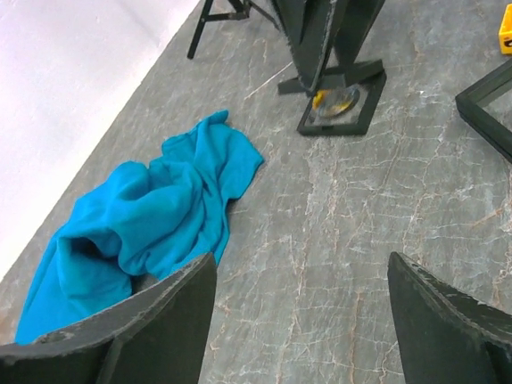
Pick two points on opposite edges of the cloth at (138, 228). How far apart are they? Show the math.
True span ≈ 26.6 cm
Edge pixels: (29, 289), (262, 161)
Span in pixels = sqrt((262 - 29)^2 + (289 - 161)^2) = 266 px
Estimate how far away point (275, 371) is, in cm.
26.3
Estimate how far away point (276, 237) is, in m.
0.321
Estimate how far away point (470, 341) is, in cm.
7.7
